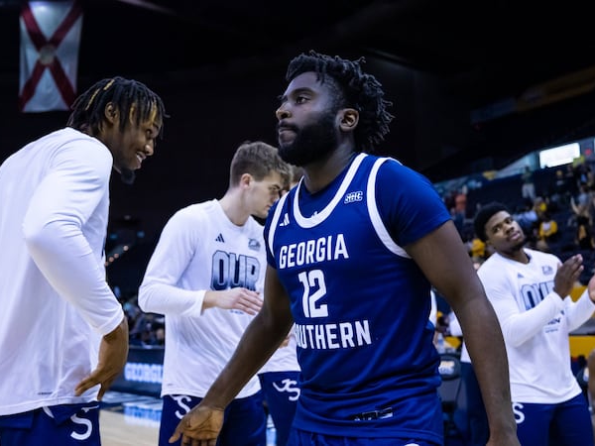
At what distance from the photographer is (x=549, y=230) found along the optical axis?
14.8 m

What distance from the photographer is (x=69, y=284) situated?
1890mm

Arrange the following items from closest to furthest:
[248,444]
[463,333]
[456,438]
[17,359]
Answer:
[463,333]
[17,359]
[248,444]
[456,438]

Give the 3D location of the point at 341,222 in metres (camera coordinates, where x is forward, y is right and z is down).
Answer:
(1.85, 0.12, 0.00)

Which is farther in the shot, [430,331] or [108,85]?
[108,85]

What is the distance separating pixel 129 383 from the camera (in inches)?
423

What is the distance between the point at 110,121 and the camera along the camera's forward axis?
2336 mm

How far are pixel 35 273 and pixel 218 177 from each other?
21089 mm

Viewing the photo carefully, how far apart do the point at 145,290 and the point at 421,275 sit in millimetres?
1731

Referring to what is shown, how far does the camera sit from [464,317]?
168cm

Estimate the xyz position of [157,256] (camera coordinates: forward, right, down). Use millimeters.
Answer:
(3319, -670, 159)

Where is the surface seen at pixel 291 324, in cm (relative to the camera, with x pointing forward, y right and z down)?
(226, -2, 33)

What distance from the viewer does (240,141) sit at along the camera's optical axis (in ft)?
76.0

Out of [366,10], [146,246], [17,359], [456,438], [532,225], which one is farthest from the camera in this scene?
[146,246]

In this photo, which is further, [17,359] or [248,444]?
[248,444]

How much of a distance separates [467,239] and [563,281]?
12.7 meters

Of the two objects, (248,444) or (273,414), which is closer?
(248,444)

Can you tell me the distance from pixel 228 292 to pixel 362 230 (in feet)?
4.31

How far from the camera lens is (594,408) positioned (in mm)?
5586

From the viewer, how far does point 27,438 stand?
2044 millimetres

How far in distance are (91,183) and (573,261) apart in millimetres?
2545

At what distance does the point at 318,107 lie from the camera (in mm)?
2021

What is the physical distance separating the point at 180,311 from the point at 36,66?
16.5 metres
